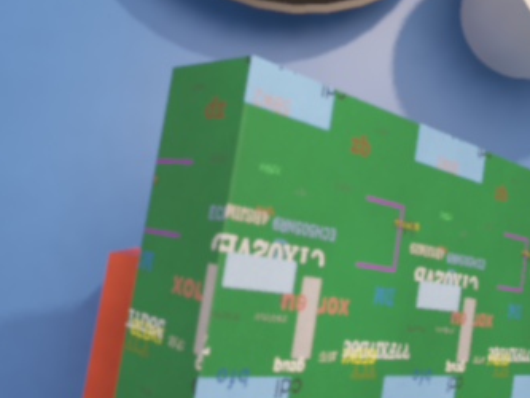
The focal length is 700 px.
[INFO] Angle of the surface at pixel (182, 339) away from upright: 37°
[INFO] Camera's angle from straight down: 6°
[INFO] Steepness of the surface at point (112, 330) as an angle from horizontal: 0°
